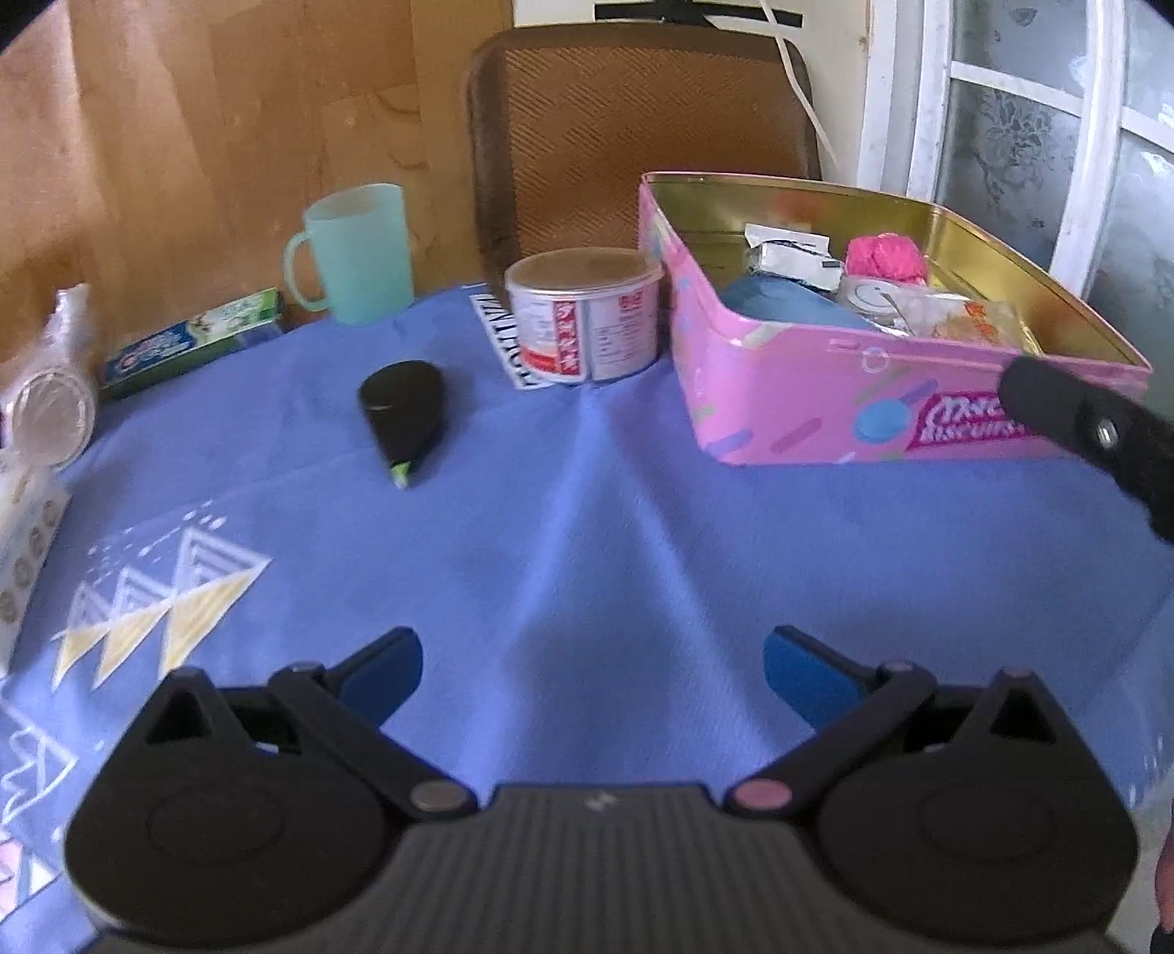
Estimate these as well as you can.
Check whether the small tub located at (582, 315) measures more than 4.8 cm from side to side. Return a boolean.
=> true
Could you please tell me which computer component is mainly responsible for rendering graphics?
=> The graphics card (GPU)
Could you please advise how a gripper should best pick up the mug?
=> Gently, by its handle or sides
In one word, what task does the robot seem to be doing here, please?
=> Tidying
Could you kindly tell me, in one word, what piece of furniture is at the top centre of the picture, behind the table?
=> Chair
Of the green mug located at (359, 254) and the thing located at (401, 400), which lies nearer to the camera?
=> thing located at (401, 400)
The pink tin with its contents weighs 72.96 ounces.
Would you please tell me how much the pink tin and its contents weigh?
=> 72.96 ounces
